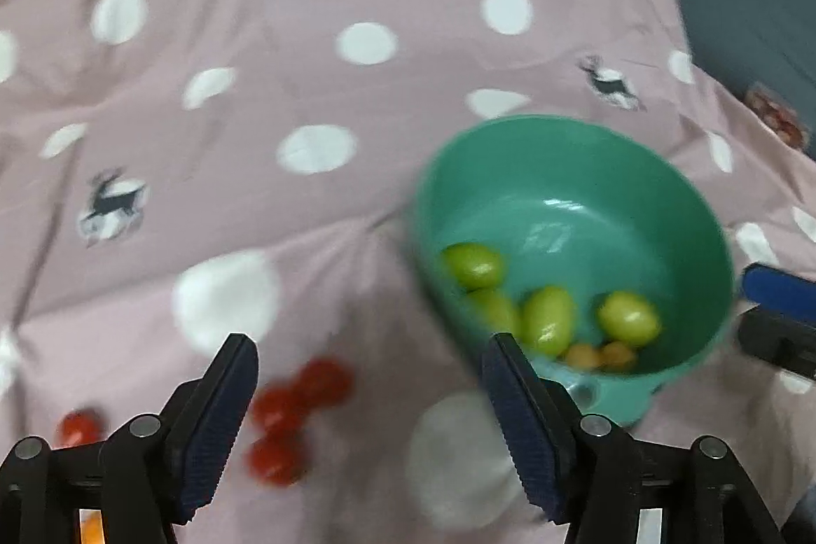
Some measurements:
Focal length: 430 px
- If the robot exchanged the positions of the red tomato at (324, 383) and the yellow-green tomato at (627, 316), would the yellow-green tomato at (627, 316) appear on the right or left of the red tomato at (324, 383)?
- left
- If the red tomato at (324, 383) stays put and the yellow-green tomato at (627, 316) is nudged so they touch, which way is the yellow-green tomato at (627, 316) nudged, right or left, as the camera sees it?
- left
